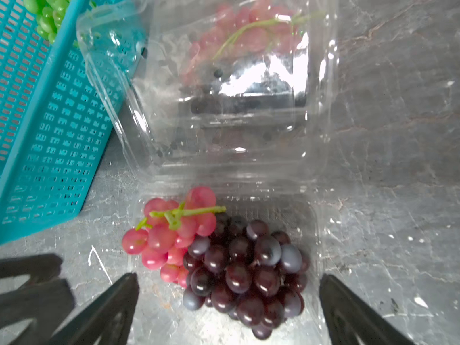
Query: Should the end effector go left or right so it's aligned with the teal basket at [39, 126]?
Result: left
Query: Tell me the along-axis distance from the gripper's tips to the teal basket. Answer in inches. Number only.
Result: 4.8
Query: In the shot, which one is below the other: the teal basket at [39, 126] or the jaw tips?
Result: the jaw tips
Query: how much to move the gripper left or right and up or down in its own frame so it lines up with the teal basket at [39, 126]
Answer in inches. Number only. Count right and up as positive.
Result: [-7.4, 1.7]
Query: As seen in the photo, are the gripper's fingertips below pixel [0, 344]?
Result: no
